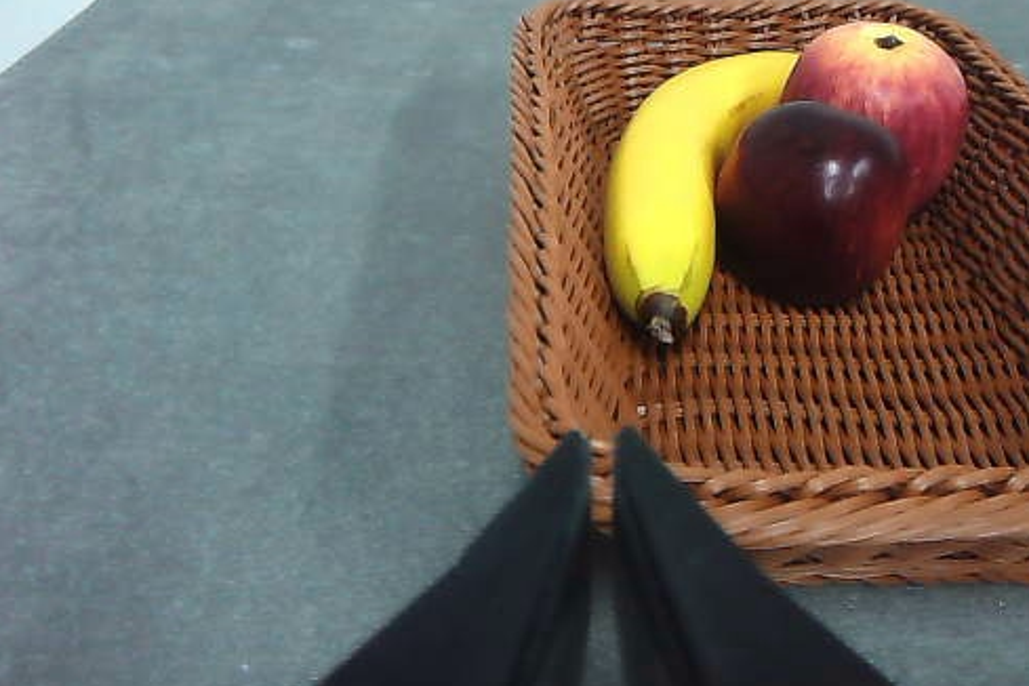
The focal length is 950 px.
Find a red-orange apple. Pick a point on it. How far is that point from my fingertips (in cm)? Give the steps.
Where the fingertips would meet: pixel (610, 457), depth ~ 12.3 cm
Red-orange apple: pixel (878, 70), depth ~ 34.1 cm
Ahead = object depth - fingertip depth = 34.1 - 12.3 = 21.8 cm
Right of the fingertips ~ 9.7 cm
Down from the fingertips ~ -8.6 cm
Straight-line distance = sqrt(ahead**2 + right**2 + down**2) = sqrt(21.8**2 + 9.7**2 + (-8.6)**2) = 25.4 cm
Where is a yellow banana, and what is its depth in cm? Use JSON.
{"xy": [687, 123], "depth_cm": 36.3}
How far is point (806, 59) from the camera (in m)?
0.359
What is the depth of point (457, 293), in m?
0.346
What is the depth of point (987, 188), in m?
0.353
